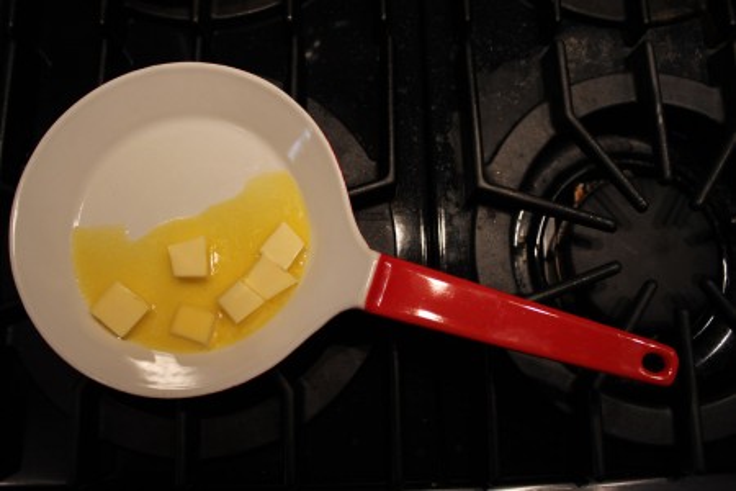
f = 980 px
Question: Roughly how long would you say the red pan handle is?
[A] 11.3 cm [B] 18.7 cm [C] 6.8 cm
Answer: [B]

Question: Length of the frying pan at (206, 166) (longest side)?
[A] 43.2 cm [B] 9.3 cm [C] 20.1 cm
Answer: [A]

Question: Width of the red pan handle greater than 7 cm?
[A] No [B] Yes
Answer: [A]

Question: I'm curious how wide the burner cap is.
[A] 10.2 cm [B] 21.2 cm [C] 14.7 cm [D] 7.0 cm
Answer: [A]

